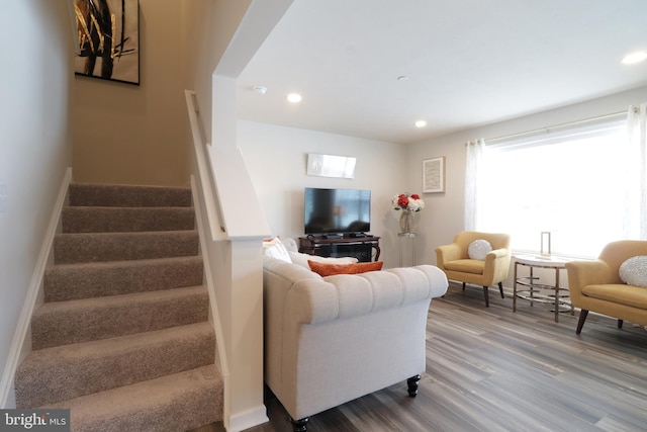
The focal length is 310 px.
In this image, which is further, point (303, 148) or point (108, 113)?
point (303, 148)

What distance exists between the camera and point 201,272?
2145 millimetres

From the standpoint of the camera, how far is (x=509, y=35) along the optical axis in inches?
88.6

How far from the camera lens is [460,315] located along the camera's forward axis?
342 cm

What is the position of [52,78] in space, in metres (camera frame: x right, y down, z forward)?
(-1.84, -0.93, 2.07)

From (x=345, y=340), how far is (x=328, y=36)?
211 centimetres

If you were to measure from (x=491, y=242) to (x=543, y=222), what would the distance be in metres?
0.69

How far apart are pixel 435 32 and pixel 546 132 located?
266 cm

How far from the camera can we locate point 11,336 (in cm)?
141

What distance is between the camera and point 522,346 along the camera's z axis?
8.63ft

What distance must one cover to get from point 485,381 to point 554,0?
246 centimetres

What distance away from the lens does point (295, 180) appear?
4.77 m

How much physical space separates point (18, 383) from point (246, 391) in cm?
100

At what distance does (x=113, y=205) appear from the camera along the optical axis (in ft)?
8.56

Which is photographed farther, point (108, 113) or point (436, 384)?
point (108, 113)

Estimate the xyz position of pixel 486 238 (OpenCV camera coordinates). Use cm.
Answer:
(226, 31, 424)

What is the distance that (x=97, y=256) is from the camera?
2064 mm

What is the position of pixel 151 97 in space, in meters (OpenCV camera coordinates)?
(-1.92, -1.31, 3.41)

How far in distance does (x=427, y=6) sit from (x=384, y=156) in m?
3.72

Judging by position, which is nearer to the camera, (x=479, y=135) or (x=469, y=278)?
(x=469, y=278)

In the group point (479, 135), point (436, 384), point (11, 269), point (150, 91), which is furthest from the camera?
point (479, 135)

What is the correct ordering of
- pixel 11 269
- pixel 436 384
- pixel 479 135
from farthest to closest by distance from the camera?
1. pixel 479 135
2. pixel 436 384
3. pixel 11 269

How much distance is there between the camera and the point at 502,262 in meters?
3.82
